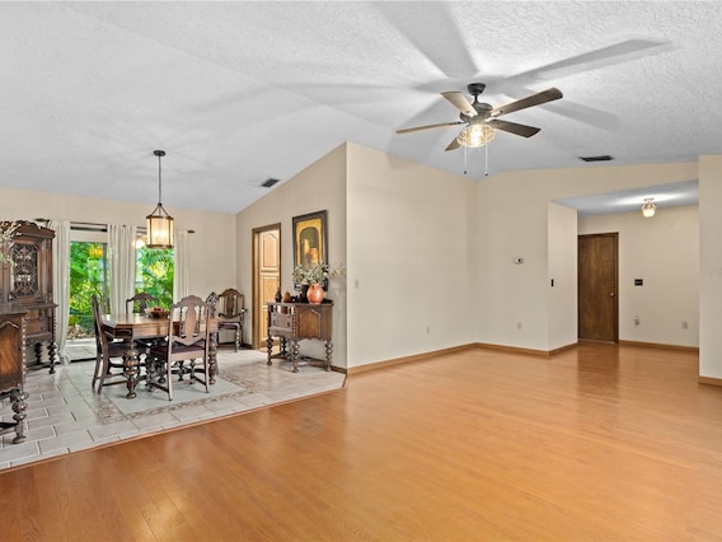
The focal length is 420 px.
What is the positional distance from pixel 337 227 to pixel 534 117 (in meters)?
2.64

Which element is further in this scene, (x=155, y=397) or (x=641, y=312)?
(x=641, y=312)

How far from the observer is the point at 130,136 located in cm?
459

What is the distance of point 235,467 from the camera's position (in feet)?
9.00

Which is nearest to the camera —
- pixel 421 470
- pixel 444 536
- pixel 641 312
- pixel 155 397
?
pixel 444 536

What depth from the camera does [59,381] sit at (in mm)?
4900

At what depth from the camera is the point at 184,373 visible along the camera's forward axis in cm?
508

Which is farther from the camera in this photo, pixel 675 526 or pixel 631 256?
pixel 631 256

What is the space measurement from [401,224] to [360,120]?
180 centimetres

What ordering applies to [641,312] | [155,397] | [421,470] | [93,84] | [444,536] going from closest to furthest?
[444,536], [421,470], [93,84], [155,397], [641,312]

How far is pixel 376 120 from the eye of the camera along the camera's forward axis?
4775 mm

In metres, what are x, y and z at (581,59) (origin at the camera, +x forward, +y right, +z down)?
(3.09, 1.60, -1.54)

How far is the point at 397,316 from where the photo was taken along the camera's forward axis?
6.04m

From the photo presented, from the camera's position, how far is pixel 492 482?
2586 millimetres

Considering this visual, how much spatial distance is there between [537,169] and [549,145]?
1471mm

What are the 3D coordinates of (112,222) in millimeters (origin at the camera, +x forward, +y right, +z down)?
(6481, -3953, -777)

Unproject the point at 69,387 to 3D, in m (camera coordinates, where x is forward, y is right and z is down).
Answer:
(4.61, -3.31, 1.32)

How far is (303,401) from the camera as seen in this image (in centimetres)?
424

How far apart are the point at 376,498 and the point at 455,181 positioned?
224 inches

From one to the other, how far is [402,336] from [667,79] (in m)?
4.12

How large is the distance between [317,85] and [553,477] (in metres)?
3.63

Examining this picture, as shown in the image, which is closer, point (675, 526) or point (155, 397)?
point (675, 526)

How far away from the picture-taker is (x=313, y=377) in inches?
204
